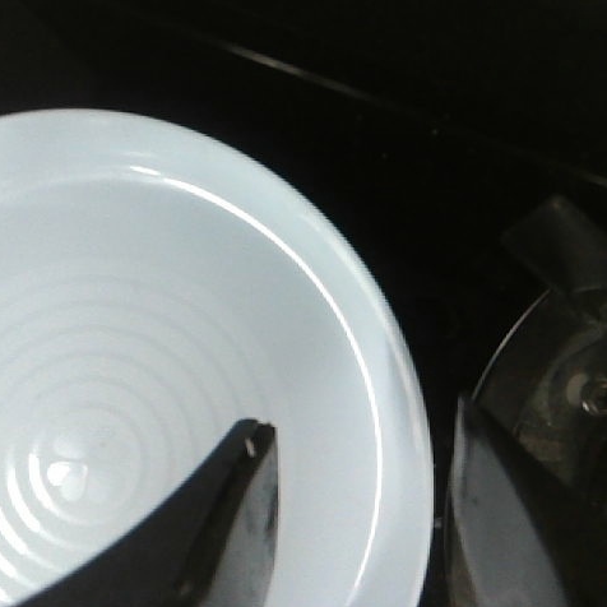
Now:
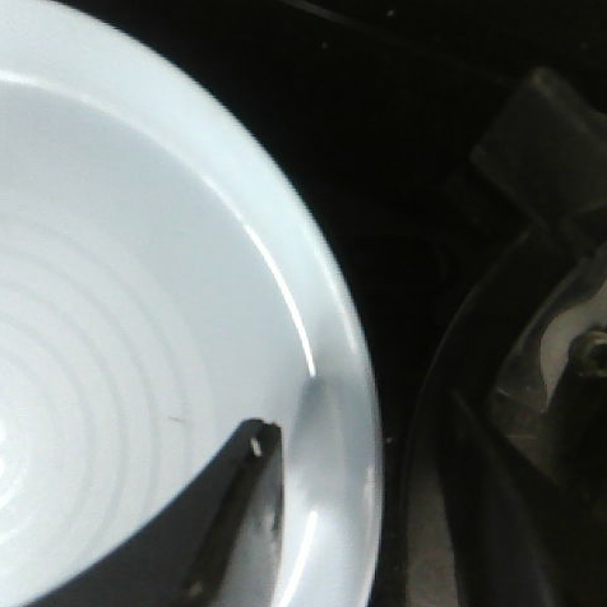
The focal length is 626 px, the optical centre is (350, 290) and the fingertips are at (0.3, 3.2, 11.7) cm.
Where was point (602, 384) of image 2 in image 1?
out of view
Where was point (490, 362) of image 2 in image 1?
[518, 401]
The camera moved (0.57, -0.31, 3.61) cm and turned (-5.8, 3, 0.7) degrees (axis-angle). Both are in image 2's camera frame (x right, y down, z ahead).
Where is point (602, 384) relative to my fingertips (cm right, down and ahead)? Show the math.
In image 1: out of view, so can't triangulate
Estimated depth ≈ 12.5 cm
Right of the camera = (x - centre x) × depth / focal length = (602 - 350) × 12.5 / 626 = 5.0 cm
Down from the camera = (y - centre y) × depth / focal length = (384 - 290) × 12.5 / 626 = 1.9 cm
From the fingertips = (right, down, depth) - fingertips = (5.0, 1.9, 12.5) - (0.3, 3.2, 11.7) = (4.7, -1.3, 0.8) cm
If I closed now, would that point be between the fingertips? maybe
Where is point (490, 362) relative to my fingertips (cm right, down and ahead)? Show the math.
In image 1: (518, 401)
Lens distortion: small
Without the rotation = (518, 401) rotated by (5.8, -3, -0.7) degrees = (482, 334)
Shift in y = 334 - 362 = -28 px
Pixels from centre = 334 - 290 = 44 px
Depth = (focal length × move down - pixels from centre × move ahead) / shift = (626 × (-0.31) - 44 × 3.61) / (-28) = (-194.06 - 158.84) / (-28) = -352.9 / (-28) = 12.6 cm
Right of the camera = (x - centre x) × depth / focal length = (490 - 350) × 12.6 / 626 = 2.8 cm
Down from the camera = (y - centre y) × depth / focal length = (362 - 290) × 12.6 / 626 = 1.4 cm
From the fingertips = (right, down, depth) - fingertips = (2.8, 1.4, 12.6) - (0.3, 3.2, 11.7) = (2.5, -1.8, 0.9) cm
If I closed now, would that point be between the fingertips? no
